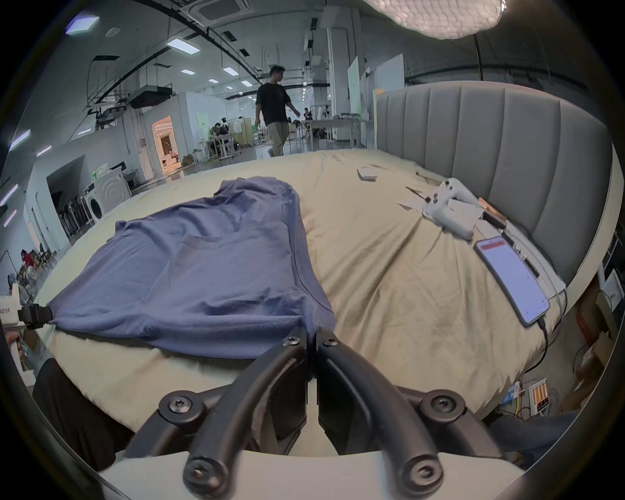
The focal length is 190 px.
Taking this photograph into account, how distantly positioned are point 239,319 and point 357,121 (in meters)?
3.625

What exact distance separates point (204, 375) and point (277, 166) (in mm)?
742

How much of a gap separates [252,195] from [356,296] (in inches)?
12.24

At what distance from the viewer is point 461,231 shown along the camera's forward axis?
0.820 ft

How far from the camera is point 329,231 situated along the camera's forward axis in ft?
0.936

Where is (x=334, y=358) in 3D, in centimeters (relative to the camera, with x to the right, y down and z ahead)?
(1.0, 4.8, 7.3)

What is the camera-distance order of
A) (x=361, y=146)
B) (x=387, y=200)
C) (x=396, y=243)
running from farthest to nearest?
1. (x=361, y=146)
2. (x=387, y=200)
3. (x=396, y=243)

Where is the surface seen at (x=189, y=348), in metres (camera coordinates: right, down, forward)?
(-0.111, 0.089, 0.127)

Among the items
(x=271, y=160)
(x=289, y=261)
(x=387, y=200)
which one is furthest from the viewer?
(x=271, y=160)

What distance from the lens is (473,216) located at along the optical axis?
0.278 m

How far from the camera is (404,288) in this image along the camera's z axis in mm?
186

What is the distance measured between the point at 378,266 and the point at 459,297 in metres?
0.108

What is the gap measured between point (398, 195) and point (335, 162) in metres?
0.359

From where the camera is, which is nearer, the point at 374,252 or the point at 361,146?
the point at 374,252

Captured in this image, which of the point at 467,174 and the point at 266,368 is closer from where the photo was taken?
the point at 266,368

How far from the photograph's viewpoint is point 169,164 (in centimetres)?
512.2

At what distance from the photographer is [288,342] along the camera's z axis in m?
0.085

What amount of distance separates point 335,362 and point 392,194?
408 millimetres

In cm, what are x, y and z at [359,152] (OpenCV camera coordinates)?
(24.7, -51.0, 86.1)

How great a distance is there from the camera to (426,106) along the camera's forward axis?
44.3 centimetres

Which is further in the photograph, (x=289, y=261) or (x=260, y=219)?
(x=260, y=219)

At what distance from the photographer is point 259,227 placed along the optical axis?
27.7 centimetres

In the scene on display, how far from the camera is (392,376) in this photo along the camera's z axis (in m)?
0.115
